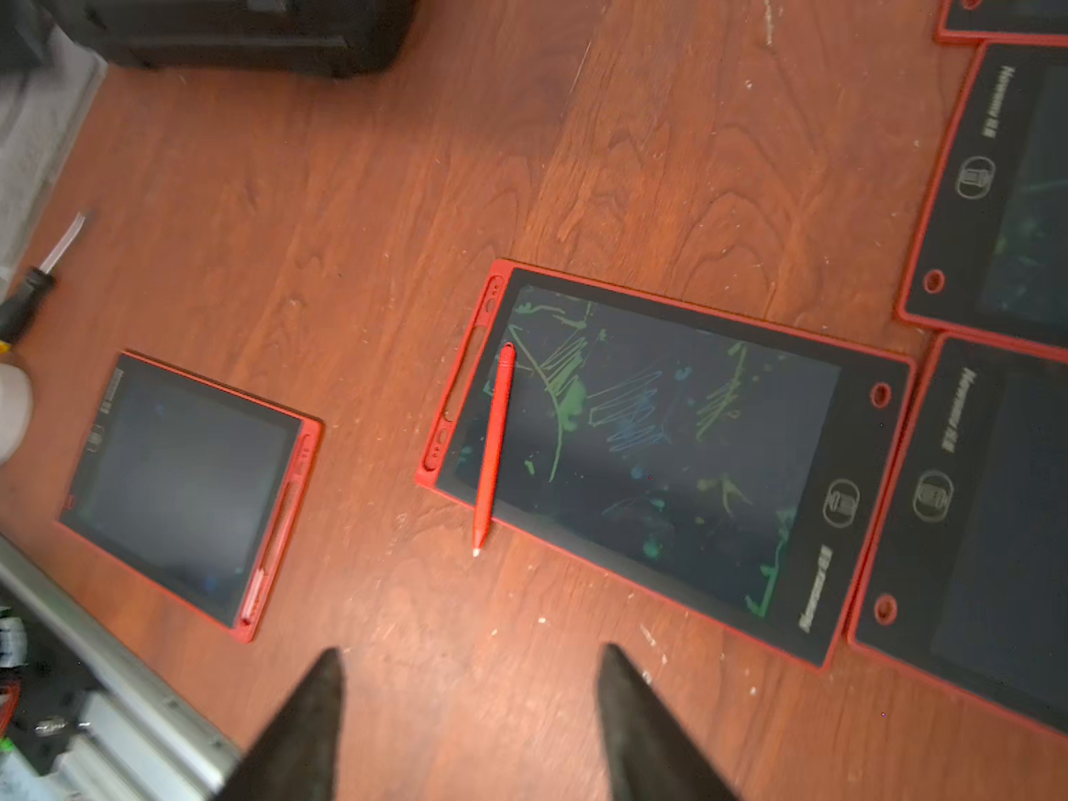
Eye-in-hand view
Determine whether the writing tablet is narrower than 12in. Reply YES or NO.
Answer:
YES.
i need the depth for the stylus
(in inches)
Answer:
Close to 10.9in.
